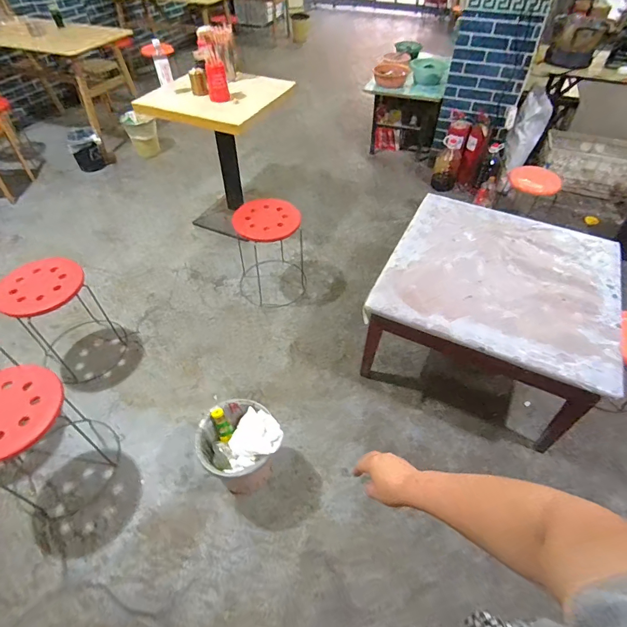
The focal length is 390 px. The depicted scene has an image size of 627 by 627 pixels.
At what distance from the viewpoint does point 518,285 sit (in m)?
1.329

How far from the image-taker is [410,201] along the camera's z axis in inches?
98.59

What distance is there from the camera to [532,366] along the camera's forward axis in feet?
3.866

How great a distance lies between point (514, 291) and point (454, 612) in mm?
1022

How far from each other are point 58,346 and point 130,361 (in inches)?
12.12

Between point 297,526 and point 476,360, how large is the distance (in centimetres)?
94.3

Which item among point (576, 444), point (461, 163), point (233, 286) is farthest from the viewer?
point (461, 163)

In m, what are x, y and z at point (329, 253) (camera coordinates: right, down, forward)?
(0.090, -0.342, 2.180)

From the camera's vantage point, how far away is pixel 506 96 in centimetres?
238.3

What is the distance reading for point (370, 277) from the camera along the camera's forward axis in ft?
6.784

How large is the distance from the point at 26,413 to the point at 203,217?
1.592m

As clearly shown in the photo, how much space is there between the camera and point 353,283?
205.0 centimetres

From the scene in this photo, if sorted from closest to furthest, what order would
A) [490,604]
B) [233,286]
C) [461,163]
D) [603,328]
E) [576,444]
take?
[490,604] < [603,328] < [576,444] < [233,286] < [461,163]

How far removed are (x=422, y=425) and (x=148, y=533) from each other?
1003mm

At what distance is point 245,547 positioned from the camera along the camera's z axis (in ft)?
4.137

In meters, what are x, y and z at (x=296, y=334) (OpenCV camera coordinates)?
(-0.079, 0.098, 1.798)

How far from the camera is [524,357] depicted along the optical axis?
1178 mm

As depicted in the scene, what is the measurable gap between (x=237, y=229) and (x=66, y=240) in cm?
131.3

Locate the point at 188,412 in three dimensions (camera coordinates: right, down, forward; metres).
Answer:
(-0.511, 0.405, 1.577)

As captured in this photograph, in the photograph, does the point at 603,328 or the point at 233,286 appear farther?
the point at 233,286

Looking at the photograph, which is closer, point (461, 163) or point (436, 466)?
point (436, 466)

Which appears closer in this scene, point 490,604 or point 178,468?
point 490,604

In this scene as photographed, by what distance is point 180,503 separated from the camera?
1.288 m
